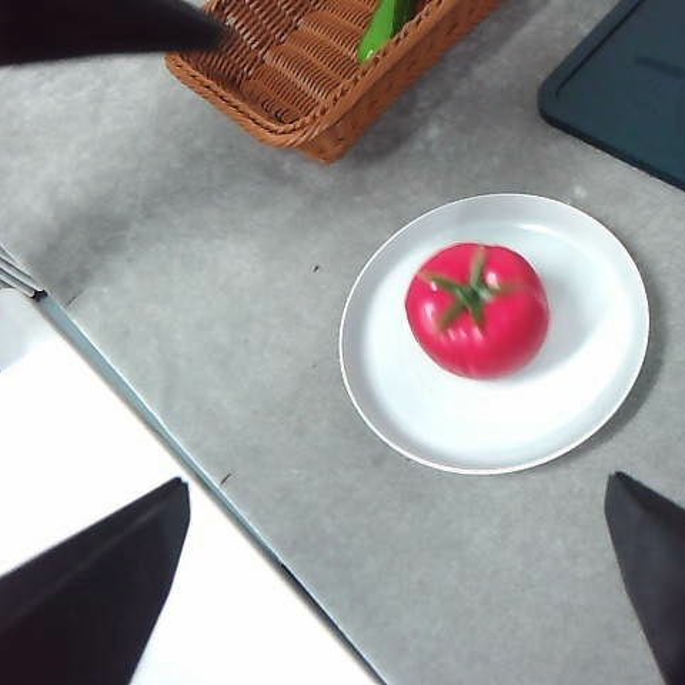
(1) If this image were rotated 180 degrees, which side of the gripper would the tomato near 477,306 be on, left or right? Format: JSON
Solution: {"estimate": "left"}
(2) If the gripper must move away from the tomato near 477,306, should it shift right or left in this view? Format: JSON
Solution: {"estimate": "left"}
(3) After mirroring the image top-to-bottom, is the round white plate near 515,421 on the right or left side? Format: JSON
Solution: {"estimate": "right"}
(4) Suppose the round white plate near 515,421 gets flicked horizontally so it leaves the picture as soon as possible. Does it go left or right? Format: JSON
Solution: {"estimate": "right"}
